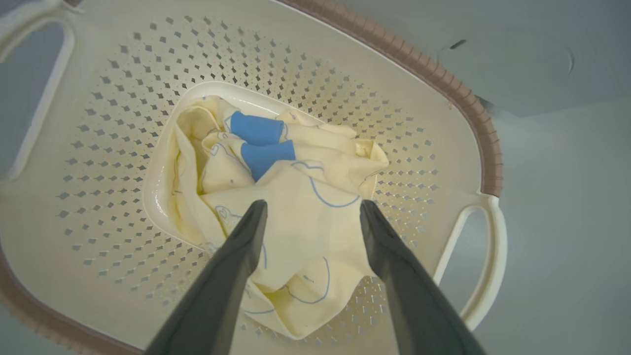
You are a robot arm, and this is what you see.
From the camera, how far is point (495, 176), in inches?

About 5.8 inches

Camera-to-clothes seen at (316, 231) range, in inches?

About 5.7 inches

Nearer to camera: point (548, 305), or point (45, 184)?

Point (45, 184)

Need the farther of point (444, 208) and point (387, 110) from the camera.

Point (387, 110)

Quick one: depth of point (87, 160), in inches?

About 7.0 inches

From the camera, how far is point (426, 76), in inches?

About 6.1 inches

